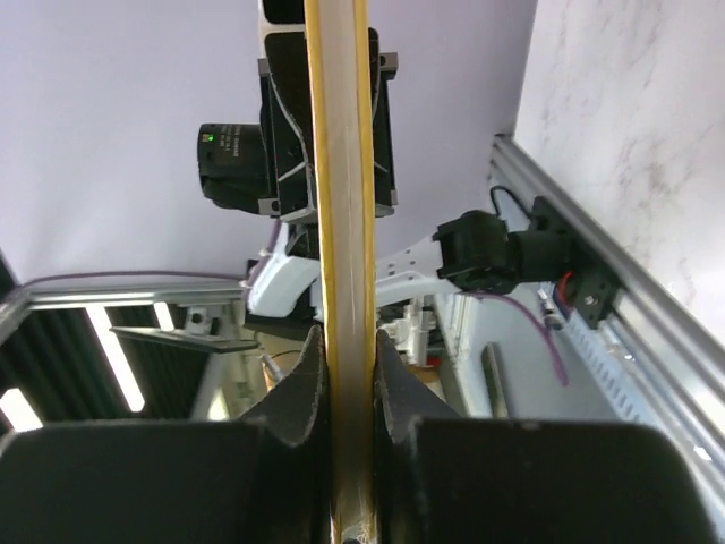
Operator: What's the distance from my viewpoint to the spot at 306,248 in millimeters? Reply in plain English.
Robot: It's about 406 mm away.
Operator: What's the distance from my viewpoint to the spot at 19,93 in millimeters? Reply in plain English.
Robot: It's about 675 mm away.
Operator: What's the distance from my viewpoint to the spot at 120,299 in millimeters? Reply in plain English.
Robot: It's about 881 mm away.
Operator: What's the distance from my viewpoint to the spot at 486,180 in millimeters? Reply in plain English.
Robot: It's about 809 mm away.
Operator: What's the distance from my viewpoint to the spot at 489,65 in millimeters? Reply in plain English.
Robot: It's about 692 mm away.
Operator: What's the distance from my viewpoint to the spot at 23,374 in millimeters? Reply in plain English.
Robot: It's about 2364 mm away.
